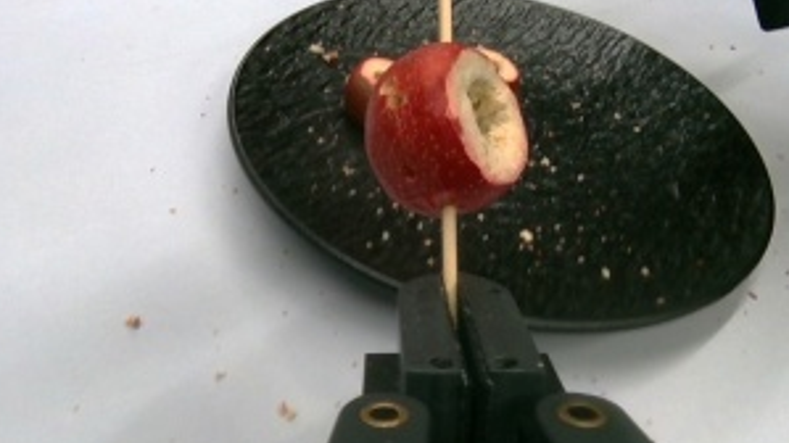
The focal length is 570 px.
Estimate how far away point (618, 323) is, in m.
0.163
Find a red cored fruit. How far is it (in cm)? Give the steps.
Location: (441, 130)
Endpoints: (380, 177), (506, 87)
Size in pixels = √((506 - 380)² + (177 - 87)²) = 155 px
Actual size ≈ 2.4 cm
Distance from the camera = focal length · actual size / size in pixels = 570 · 2.4 / 155 = 8.8 cm
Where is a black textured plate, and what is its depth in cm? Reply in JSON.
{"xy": [626, 236], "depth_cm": 20.4}
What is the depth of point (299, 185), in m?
0.188
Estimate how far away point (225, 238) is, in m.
0.195
